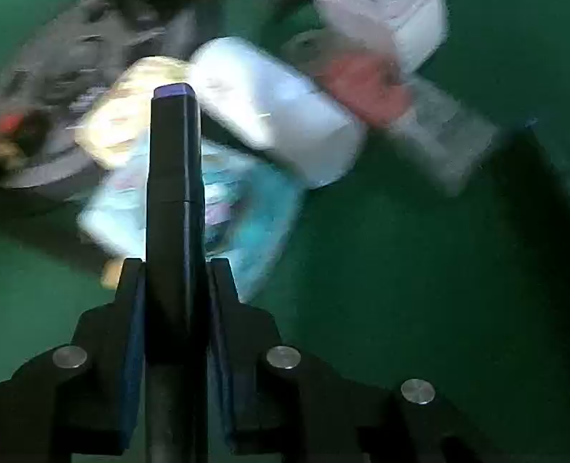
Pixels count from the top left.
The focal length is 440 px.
From the look of it, the spot at (x=93, y=61) is 25.3 centimetres from the camera.
The direct distance between the spot at (x=327, y=311) and the spot at (x=68, y=69) works out to 23.6 centimetres.
The estimated distance from the spot at (x=495, y=434) to the spot at (x=93, y=61) is 29.4 centimetres.
The estimated depth of the spot at (x=58, y=125) from the camera is 23.6 centimetres.
